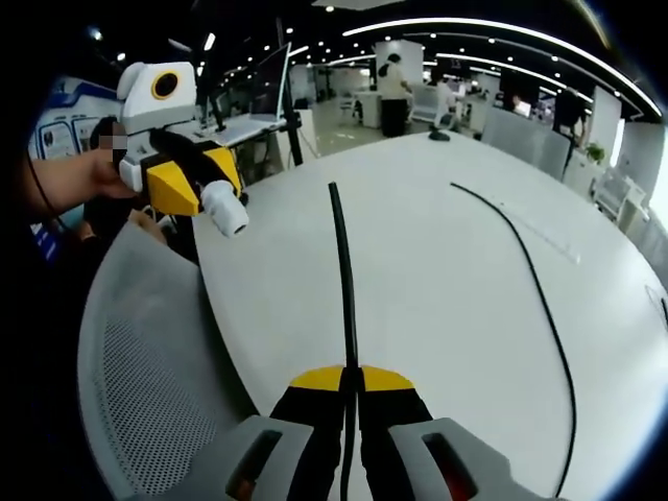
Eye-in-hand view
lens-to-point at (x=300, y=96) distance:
4.443 m.
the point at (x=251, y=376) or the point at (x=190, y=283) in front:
The point at (x=251, y=376).
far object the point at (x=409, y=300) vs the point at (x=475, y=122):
The point at (x=475, y=122).
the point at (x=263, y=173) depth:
2.410 m.
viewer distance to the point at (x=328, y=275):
0.312 m.
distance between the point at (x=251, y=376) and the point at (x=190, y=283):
0.201 m.
